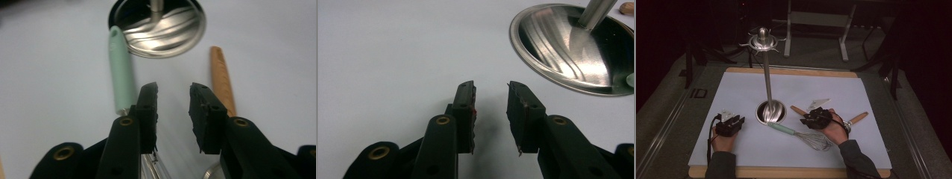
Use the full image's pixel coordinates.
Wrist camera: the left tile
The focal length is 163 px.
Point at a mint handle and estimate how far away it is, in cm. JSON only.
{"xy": [121, 74], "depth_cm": 19.0}
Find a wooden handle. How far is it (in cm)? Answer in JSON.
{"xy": [222, 80], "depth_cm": 18.1}
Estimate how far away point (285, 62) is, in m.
0.217
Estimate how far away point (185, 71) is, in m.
0.212
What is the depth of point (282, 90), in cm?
20.1
